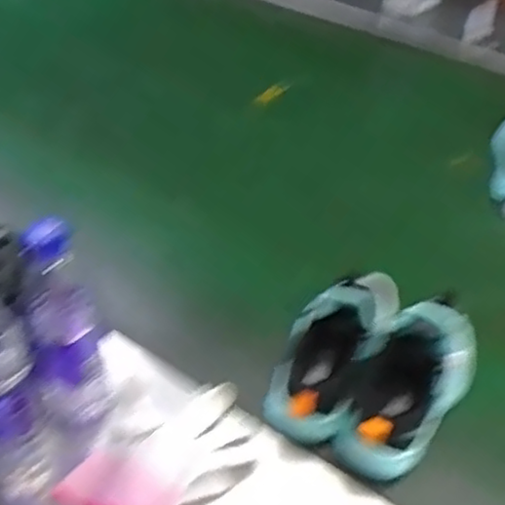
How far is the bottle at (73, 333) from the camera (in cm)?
58.3
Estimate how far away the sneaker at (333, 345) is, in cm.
63.6
